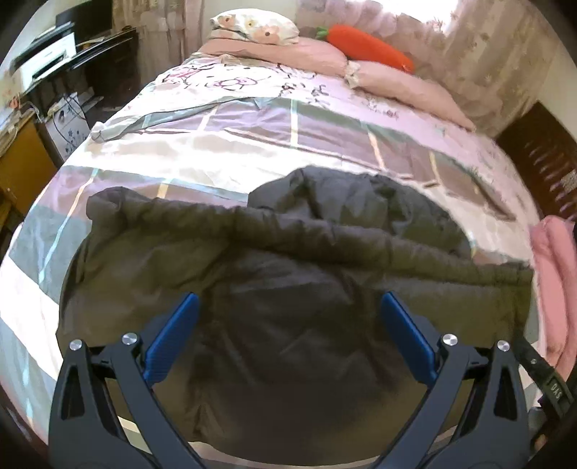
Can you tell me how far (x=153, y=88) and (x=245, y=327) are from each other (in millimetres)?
807

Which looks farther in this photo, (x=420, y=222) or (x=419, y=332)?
(x=420, y=222)

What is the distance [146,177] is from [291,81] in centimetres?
59.3

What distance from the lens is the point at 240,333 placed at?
122 millimetres

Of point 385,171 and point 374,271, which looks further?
point 385,171

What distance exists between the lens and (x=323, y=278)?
0.422 feet

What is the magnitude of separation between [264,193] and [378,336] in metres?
0.168

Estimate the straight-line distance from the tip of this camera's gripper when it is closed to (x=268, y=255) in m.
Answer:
0.023

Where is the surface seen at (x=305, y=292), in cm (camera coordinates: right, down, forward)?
(1.0, 3.6, 12.5)

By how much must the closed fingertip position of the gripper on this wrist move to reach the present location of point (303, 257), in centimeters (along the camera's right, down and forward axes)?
(0.9, -1.8, 0.5)

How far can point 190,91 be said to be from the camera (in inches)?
20.63

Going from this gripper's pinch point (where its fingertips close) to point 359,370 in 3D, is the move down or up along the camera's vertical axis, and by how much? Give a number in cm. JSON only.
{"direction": "down", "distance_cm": 4.9}

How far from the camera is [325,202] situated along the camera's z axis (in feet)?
0.639

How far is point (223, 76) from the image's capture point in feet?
1.981

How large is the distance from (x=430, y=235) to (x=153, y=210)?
25.5 centimetres

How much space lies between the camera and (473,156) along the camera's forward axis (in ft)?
2.144

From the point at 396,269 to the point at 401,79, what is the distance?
1.003m

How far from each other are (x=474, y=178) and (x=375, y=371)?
0.761m

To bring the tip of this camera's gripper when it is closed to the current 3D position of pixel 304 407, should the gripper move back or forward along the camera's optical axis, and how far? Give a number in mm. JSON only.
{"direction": "back", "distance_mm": 30}

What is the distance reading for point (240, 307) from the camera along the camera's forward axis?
4.98 inches

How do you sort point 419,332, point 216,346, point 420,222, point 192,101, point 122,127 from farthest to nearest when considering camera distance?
point 192,101 > point 122,127 > point 420,222 > point 216,346 > point 419,332

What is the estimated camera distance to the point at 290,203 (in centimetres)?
20.9

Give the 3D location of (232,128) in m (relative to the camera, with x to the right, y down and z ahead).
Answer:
(-0.122, -0.216, 0.429)

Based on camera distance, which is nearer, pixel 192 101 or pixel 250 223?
pixel 250 223

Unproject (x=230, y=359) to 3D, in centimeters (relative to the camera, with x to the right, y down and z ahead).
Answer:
(-3.7, 8.2, 11.9)

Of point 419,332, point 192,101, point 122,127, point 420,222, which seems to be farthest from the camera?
point 192,101

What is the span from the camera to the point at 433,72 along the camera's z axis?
845 millimetres
